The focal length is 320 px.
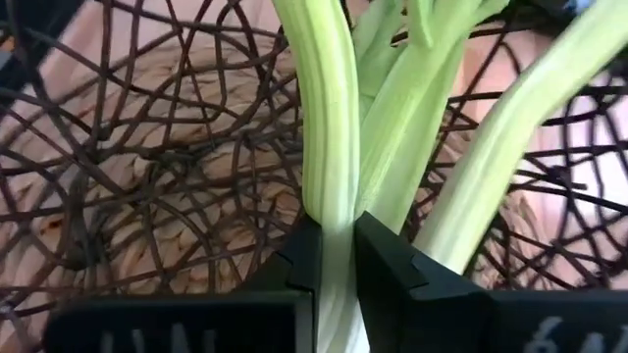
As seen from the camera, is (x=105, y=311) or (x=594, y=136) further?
(x=594, y=136)

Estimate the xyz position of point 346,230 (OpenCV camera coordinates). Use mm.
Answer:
(10, 16, 94)

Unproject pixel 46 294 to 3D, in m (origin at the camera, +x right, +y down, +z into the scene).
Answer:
(-0.143, 0.063, 0.169)

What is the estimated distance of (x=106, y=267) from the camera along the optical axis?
17.7cm

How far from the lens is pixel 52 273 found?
0.17 meters

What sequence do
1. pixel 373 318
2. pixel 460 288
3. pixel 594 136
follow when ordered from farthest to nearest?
1. pixel 594 136
2. pixel 373 318
3. pixel 460 288

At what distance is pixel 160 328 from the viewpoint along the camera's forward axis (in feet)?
0.12

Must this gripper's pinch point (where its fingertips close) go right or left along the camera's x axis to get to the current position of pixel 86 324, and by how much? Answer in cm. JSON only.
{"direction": "left", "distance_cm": 3.5}

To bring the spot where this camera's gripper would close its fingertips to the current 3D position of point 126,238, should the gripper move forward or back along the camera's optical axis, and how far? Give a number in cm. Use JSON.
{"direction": "forward", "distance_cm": 7.3}

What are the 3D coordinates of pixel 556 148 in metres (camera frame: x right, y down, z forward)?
(0.199, -0.024, 0.258)

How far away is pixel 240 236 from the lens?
7.52 inches

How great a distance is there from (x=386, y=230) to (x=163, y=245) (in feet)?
0.48

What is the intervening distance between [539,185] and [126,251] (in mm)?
290

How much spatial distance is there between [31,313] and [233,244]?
106 millimetres

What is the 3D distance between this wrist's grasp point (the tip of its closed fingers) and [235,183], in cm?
11.0

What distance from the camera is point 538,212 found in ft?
0.77

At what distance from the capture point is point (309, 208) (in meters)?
0.09

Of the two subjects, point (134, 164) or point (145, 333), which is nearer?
point (145, 333)

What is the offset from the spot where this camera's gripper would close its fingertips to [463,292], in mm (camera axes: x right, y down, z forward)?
(17, 2, -52)

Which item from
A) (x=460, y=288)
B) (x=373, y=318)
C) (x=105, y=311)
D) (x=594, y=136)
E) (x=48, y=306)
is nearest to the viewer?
(x=105, y=311)

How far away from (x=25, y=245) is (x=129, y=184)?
6.1 centimetres

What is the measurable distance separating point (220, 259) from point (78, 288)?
75mm

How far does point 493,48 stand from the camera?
286 millimetres

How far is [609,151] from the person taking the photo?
0.872 ft

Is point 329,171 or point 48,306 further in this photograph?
point 48,306

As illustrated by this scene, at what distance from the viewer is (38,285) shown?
0.17 metres

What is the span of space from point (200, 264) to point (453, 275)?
154 mm
